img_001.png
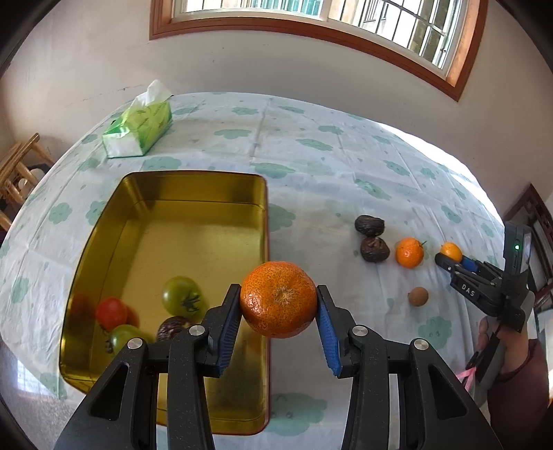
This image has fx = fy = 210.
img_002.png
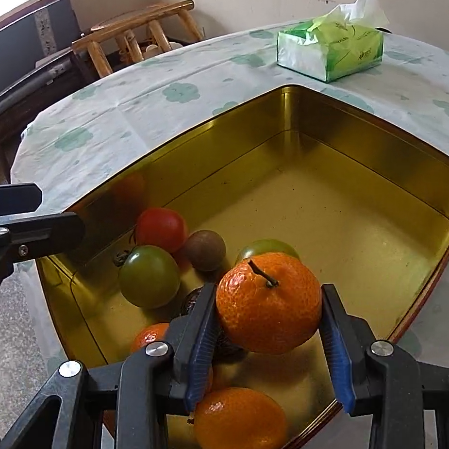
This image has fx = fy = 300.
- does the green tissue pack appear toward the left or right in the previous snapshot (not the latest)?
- Left
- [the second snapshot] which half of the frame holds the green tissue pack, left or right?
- Right
